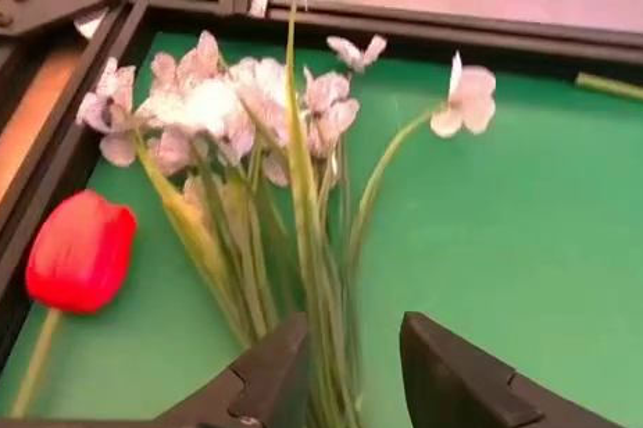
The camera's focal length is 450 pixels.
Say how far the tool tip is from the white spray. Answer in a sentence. The separation between the fingertips and the white spray measures 14.1cm.
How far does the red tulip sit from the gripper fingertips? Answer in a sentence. The red tulip lies roughly 11.7cm from the fingertips.
